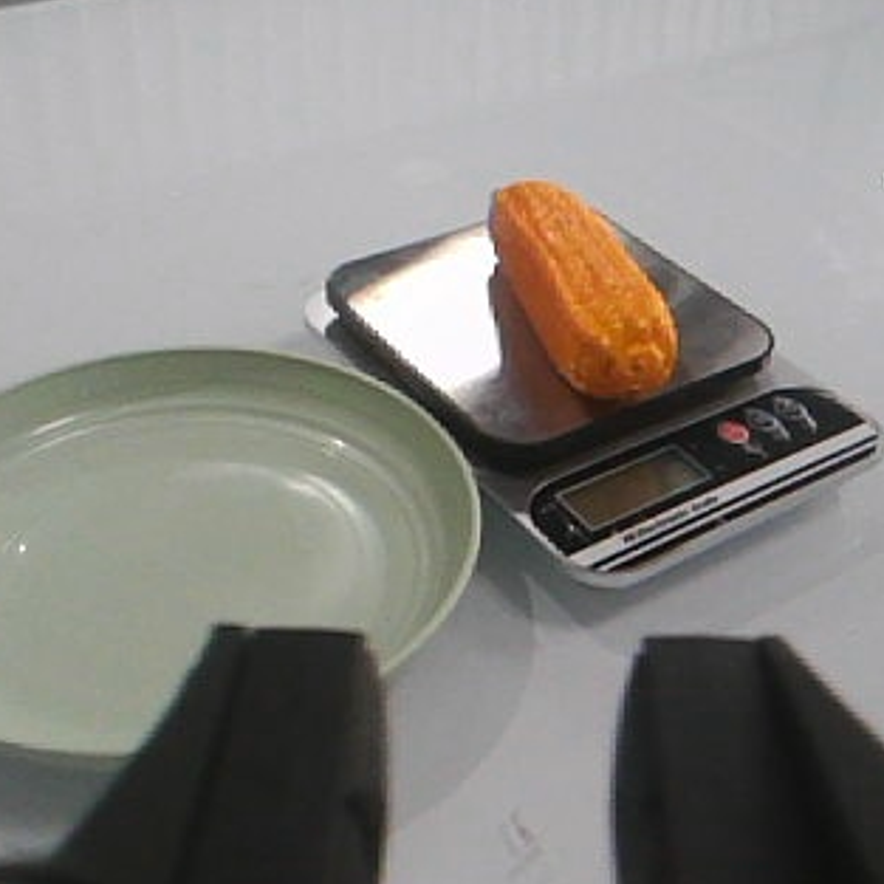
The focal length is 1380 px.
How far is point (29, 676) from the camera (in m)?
0.414
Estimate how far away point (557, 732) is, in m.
0.418
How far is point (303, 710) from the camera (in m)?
0.098
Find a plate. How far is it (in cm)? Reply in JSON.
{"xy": [46, 560], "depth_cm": 45.6}
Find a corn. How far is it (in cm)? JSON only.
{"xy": [605, 329], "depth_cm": 47.2}
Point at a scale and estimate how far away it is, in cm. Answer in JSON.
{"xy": [625, 490], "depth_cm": 47.5}
